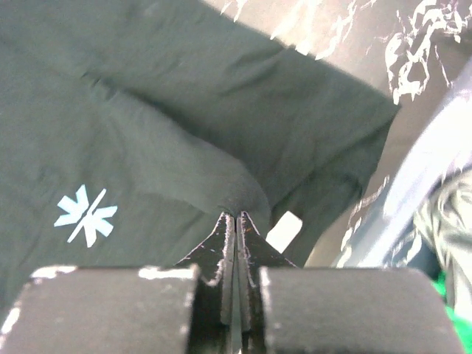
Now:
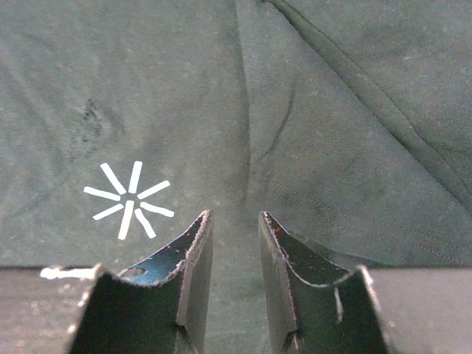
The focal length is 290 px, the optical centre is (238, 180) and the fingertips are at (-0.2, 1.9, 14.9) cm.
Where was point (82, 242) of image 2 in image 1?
[70, 259]
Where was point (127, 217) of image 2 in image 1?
[88, 228]
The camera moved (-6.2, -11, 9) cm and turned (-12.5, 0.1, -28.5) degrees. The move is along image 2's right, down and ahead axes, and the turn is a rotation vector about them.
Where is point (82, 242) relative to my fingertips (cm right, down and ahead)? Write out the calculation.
Match in image 1: (70, 259)
Lens distortion: small
Without the rotation = (70, 259) rotated by (12.5, -0.1, 28.5) degrees = (68, 108)
Parallax in y = 108 - 242 = -134 px
Pixels from centre = 108 - 180 = -72 px
Depth = (focal length * move down - pixels from centre * move ahead) / parallax = (290 * (-11) - (-72) * 9) / (-134) = (-3190 - (-648)) / (-134) = -2542 / (-134) = 19.0 cm
Right of the camera ≈ -10.4 cm
Down from the camera ≈ 4.1 cm
Offset = (right, down, depth) - fingertips = (-10.4, 4.1, 19.0) - (-0.2, 1.9, 14.9) = (-10.2, 2.2, 4.1) cm
If I closed now, would that point be between the fingertips? no
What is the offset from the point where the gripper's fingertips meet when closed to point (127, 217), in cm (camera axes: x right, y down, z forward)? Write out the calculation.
Match in image 1: (88, 228)
Lens distortion: small
Without the rotation = (88, 228) rotated by (12.5, -0.1, 28.5) degrees = (96, 88)
Parallax in y = 88 - 217 = -129 px
Pixels from centre = 88 - 180 = -92 px
Depth = (focal length * move down - pixels from centre * move ahead) / parallax = (290 * (-11) - (-92) * 9) / (-129) = (-3190 - (-828)) / (-129) = -2362 / (-129) = 18.3 cm
Right of the camera = (x - centre x) * depth / focal length = (127 - 238) * 18.3 / 290 = -7.0 cm
Down from the camera = (y - centre y) * depth / focal length = (217 - 180) * 18.3 / 290 = 2.3 cm
Offset = (right, down, depth) - fingertips = (-7.0, 2.3, 18.3) - (-0.2, 1.9, 14.9) = (-6.8, 0.4, 3.4) cm
If I closed now, would that point be between the fingertips? no
